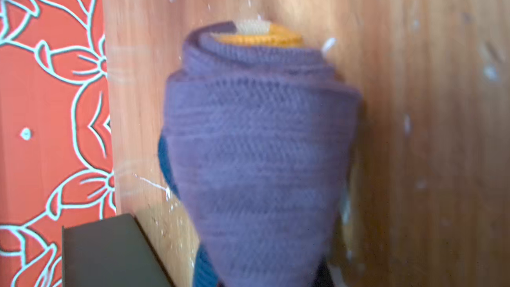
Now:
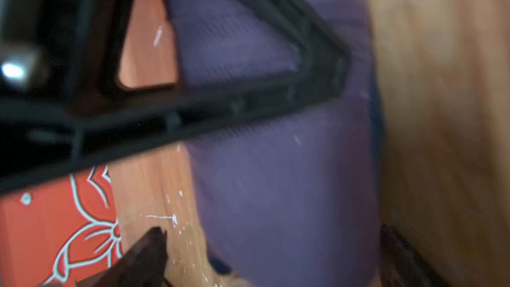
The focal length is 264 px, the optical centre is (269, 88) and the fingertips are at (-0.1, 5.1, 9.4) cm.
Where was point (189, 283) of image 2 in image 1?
[174, 258]
